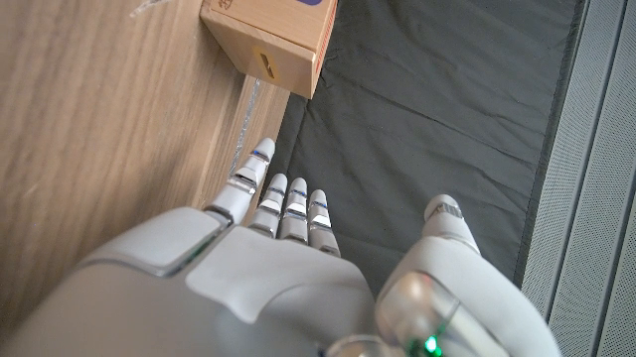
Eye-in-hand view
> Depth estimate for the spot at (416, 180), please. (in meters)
Roughly 0.646 m.
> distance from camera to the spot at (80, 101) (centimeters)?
The camera is 10.0 cm from the spot at (80, 101).
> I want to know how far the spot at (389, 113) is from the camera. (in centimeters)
Close to 64.1 cm.
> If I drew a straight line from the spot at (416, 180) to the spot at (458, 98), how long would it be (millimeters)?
That's roughly 276 mm.
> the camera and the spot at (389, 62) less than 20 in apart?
no
